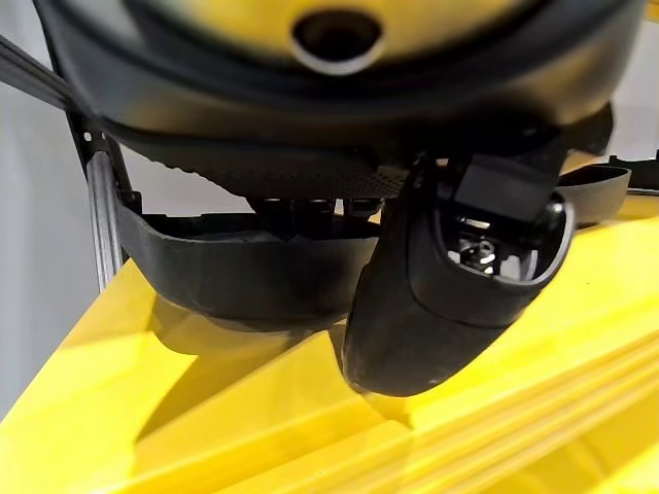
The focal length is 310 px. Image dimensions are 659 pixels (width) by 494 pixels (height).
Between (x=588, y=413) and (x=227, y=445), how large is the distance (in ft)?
0.365

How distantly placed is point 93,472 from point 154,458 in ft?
0.049

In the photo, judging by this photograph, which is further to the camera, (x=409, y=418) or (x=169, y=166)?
(x=409, y=418)

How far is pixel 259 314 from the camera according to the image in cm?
11.5

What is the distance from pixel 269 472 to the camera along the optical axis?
0.079 metres

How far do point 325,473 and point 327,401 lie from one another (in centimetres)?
1.9

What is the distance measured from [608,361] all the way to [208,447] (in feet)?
0.421

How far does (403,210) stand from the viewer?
6.1 centimetres

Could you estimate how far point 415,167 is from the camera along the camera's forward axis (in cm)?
6.0

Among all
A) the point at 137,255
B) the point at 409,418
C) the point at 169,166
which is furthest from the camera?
the point at 137,255

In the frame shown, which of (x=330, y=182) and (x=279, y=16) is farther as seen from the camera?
(x=330, y=182)

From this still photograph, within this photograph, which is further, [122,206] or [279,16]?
[122,206]

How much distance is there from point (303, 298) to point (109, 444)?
2.68 inches

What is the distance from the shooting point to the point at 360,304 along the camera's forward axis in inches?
3.01

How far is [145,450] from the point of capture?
85 mm

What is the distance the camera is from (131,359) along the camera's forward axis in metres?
0.121

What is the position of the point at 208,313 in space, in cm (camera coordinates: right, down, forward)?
(-4.9, 1.9, 11.5)

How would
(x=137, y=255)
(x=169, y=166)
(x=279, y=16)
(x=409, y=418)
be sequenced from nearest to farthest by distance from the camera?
(x=279, y=16), (x=169, y=166), (x=409, y=418), (x=137, y=255)

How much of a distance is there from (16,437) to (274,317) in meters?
0.081

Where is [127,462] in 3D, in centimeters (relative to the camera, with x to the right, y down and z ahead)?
(-5.6, 5.3, 8.2)

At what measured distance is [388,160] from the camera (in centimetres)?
6.0

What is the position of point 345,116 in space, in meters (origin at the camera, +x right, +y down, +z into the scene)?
(0.000, -0.023, 0.050)

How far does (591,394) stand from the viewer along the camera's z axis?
10.1cm
